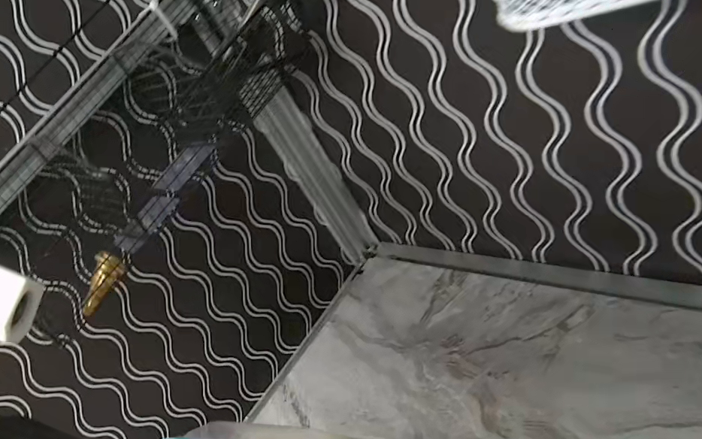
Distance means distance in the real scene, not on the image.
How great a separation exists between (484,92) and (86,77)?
0.376m

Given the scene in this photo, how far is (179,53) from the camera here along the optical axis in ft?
1.914

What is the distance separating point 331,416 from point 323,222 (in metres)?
0.283

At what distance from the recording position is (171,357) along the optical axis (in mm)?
590

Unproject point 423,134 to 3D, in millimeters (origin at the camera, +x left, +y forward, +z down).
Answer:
(-67, 592, -81)

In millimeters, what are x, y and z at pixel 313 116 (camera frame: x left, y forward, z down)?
(54, 670, -120)

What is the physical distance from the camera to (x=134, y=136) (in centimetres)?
54.7

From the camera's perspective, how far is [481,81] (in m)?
0.513

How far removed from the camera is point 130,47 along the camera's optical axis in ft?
1.680

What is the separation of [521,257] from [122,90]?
475 mm

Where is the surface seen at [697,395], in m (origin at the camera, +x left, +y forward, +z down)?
(-0.238, 0.437, 0.122)

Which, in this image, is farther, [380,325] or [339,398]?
[380,325]

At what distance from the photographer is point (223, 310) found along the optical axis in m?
0.642

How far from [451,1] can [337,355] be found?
35.9cm

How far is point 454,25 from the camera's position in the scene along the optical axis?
19.26 inches

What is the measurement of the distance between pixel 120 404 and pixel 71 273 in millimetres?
164

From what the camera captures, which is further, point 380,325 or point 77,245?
point 380,325

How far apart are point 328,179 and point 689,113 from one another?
1.241 feet

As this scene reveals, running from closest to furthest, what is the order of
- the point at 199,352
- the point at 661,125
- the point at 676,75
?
the point at 676,75
the point at 661,125
the point at 199,352

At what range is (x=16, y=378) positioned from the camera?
0.455 metres

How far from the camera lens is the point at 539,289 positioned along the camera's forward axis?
1.853 ft

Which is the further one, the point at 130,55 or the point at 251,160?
the point at 251,160

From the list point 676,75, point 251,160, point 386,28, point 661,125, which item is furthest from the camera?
point 251,160
